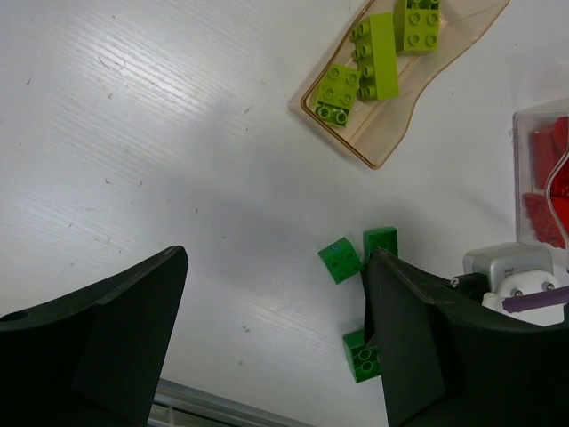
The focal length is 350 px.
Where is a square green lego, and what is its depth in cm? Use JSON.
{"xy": [362, 358], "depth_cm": 36.5}
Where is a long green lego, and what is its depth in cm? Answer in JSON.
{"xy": [334, 97], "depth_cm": 28.7}
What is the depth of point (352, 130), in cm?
32.0
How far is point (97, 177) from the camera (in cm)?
28.8
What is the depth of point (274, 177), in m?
0.317
